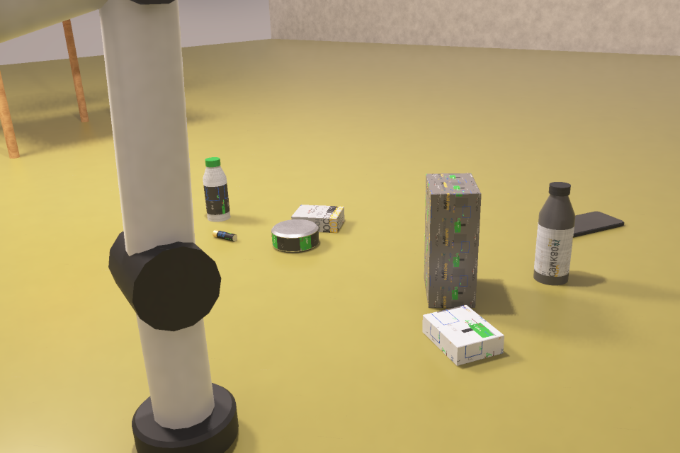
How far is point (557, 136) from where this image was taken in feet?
6.011

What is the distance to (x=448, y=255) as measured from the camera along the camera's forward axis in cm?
84.3

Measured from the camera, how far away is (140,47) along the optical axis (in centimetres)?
47.2

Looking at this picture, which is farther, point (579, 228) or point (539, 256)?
point (579, 228)

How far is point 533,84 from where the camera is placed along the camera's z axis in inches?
109.96

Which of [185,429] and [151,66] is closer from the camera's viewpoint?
[151,66]

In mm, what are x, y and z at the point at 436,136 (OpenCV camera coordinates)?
(299, -277, 1877)

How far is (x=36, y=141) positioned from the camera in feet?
6.575

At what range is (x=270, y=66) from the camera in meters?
3.872

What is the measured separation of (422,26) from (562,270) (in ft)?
14.193

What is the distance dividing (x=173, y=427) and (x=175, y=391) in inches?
1.69

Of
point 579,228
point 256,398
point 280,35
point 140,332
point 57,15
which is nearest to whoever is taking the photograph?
point 57,15

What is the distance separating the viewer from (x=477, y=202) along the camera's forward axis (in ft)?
2.664

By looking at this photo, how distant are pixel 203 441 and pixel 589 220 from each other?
858 millimetres

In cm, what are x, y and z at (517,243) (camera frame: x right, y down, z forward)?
(31.6, 3.1, 108.1)

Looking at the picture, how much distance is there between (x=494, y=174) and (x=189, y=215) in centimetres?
107.7

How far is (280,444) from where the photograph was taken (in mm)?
621
